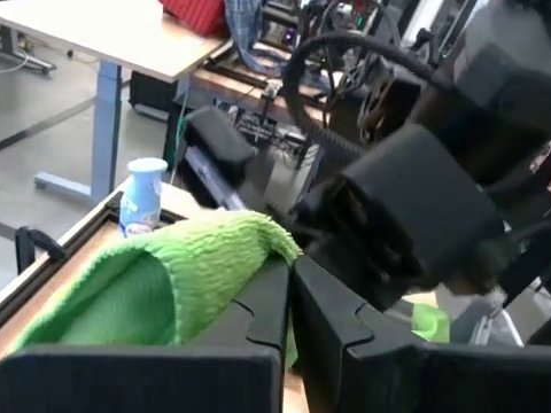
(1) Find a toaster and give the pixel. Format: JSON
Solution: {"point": null}
(2) Along the viewing direction, how far away is the green towel located at 231,266 (m)? Format: JSON
Solution: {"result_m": 0.092}
